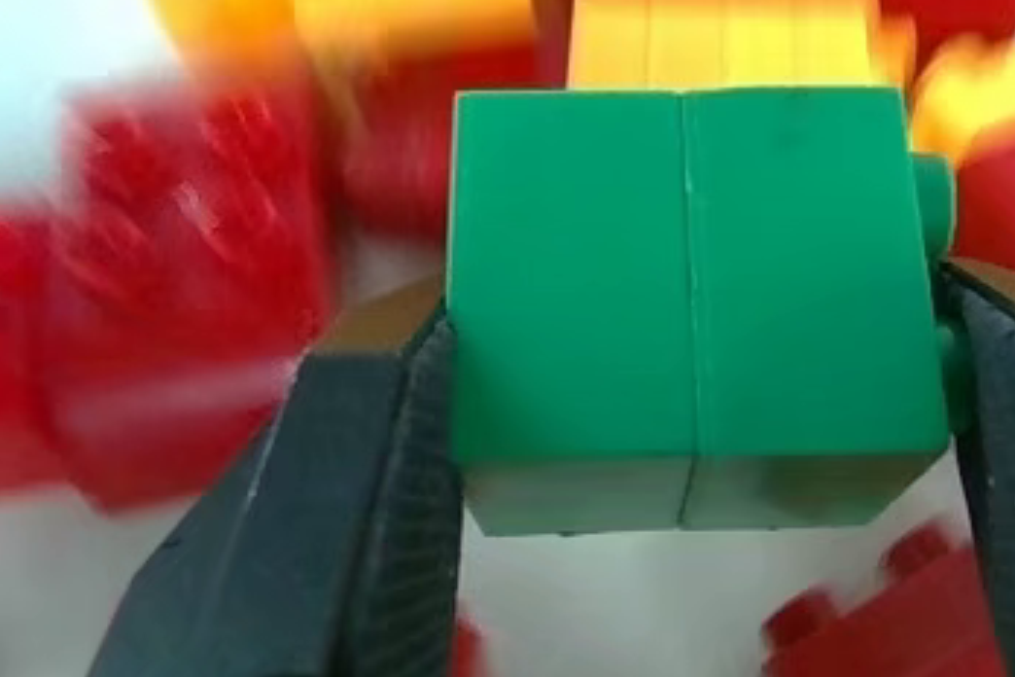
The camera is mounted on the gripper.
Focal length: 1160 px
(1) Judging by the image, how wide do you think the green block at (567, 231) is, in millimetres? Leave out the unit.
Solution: 18
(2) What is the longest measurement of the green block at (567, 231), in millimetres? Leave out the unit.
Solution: 38
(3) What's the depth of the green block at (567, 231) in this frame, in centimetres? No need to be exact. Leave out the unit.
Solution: 9
